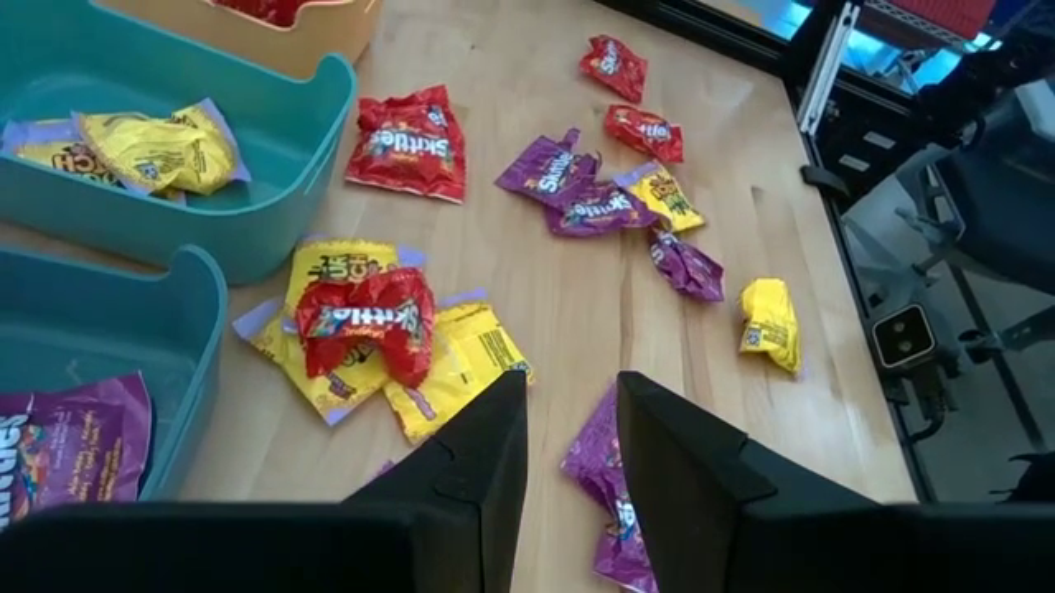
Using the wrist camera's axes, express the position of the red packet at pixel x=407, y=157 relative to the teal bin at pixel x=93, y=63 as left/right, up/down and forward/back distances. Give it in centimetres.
Right by 18.5 centimetres, down by 4.7 centimetres, forward by 4.4 centimetres.
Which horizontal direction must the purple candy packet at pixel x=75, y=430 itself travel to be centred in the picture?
Right.
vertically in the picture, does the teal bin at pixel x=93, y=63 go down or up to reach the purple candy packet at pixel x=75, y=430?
Down.
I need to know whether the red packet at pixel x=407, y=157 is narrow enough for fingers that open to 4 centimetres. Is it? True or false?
False.
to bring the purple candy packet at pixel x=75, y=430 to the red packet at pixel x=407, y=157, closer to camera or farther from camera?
Farther.
